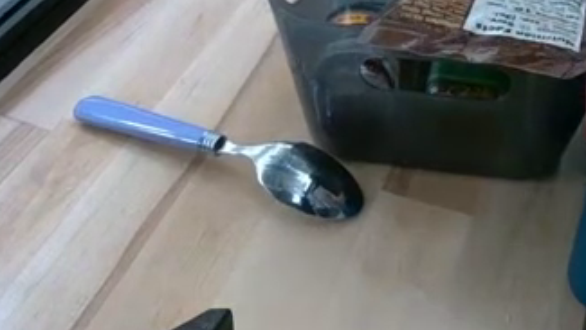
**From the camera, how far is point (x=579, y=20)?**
207 mm

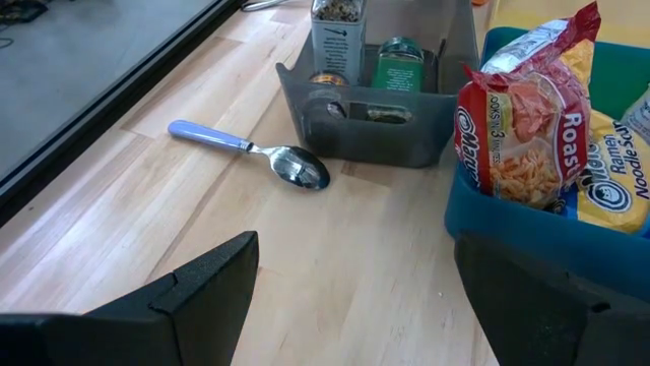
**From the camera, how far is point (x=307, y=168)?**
263 mm

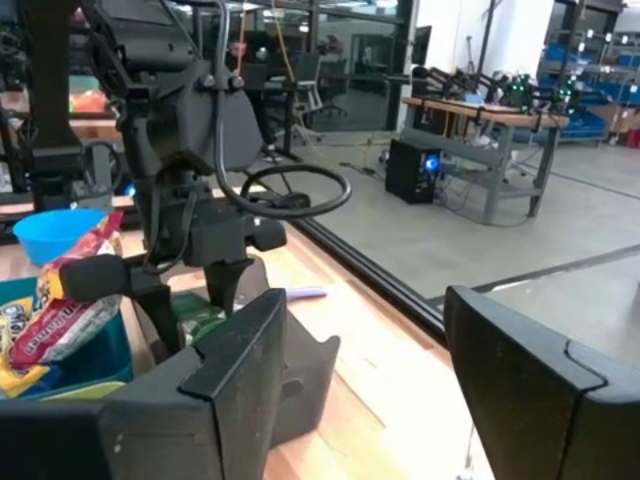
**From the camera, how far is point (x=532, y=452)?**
69 mm

